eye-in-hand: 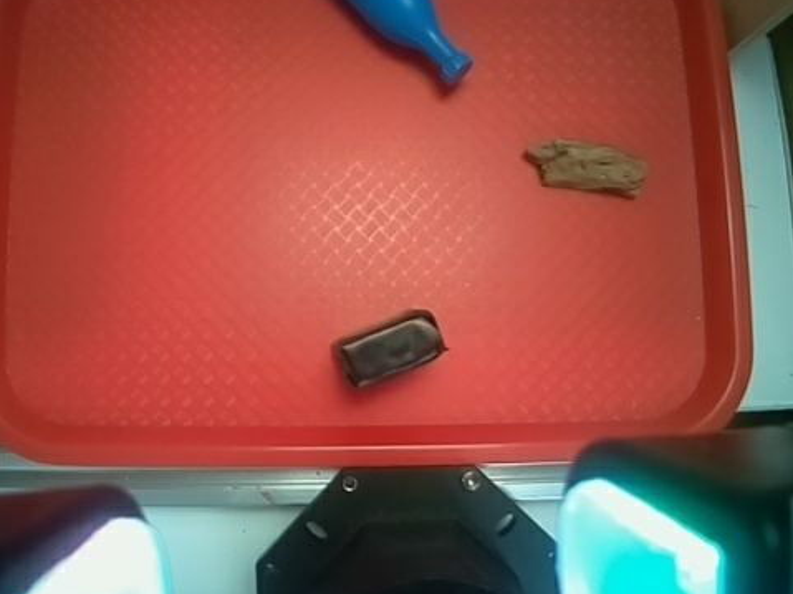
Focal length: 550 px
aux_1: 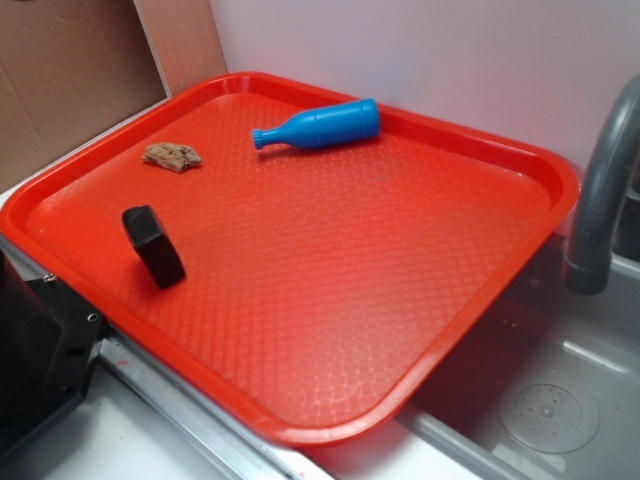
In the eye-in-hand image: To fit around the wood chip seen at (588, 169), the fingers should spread 0.026 m.
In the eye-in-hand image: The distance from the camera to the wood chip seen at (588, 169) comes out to 0.292 m.
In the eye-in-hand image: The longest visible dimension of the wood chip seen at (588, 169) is 0.065 m.
